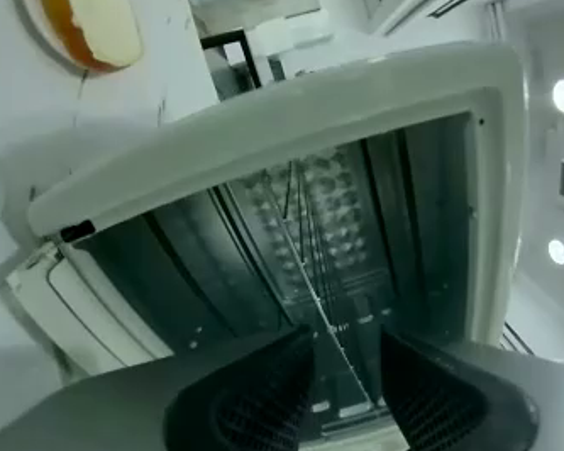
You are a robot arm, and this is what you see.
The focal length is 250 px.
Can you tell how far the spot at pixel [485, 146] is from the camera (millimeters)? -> 86
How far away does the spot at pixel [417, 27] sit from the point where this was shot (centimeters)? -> 299.9
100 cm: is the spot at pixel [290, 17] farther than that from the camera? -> Yes.
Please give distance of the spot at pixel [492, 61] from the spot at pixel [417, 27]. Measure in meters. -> 4.687
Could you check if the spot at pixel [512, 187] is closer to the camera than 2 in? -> No.
